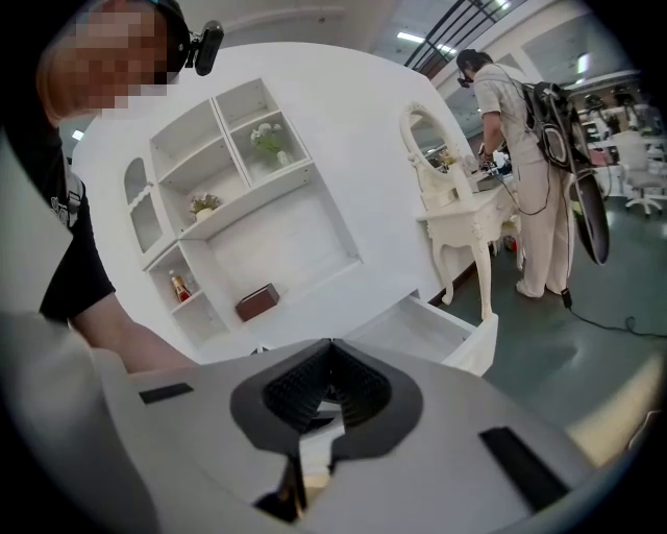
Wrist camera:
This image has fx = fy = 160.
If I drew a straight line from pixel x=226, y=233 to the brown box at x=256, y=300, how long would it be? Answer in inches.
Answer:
16.7 in.
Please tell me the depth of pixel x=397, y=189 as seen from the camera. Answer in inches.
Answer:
37.8 in.
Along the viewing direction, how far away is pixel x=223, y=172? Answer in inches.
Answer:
28.3 in.
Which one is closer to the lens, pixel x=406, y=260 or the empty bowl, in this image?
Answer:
I don't see any empty bowl in this image.
